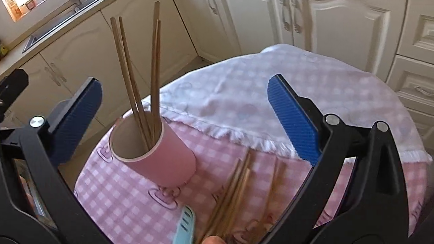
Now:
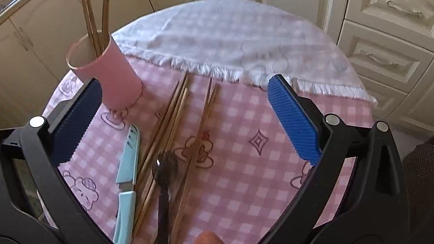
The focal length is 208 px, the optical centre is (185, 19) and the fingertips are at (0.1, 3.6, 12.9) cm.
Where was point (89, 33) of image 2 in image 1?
[134, 110]
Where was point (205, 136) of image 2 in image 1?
[268, 219]
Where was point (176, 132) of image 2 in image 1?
[236, 216]
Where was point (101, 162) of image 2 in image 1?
[149, 239]
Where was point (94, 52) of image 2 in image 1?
[144, 140]
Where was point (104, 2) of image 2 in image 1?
[153, 73]
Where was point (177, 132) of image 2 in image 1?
[238, 215]
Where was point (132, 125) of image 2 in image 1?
[186, 206]
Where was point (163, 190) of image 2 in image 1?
out of view
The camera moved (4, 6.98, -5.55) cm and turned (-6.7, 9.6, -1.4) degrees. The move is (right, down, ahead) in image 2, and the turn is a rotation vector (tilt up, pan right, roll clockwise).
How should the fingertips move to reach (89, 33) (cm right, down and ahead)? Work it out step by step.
Same point in image 1: (134, 110)
Lens distortion: too large to triangulate
Depth ~ 30.5 cm
Right of the camera ~ -15.3 cm
Down from the camera ~ 2.2 cm
Offset = (right, down, depth) - fingertips = (-15.3, 2.2, 30.5) - (0.1, 3.6, 12.9) = (-15.4, -1.4, 17.6) cm
Between the fingers? no
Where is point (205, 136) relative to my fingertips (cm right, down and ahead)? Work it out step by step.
Same point in image 1: (268, 219)
Lens distortion: too large to triangulate
Depth ~ 23.9 cm
Right of the camera ~ 2.6 cm
Down from the camera ~ 15.2 cm
Offset = (right, down, depth) - fingertips = (2.6, 15.2, 23.9) - (0.1, 3.6, 12.9) = (2.5, 11.6, 11.0) cm
Between the fingers? no
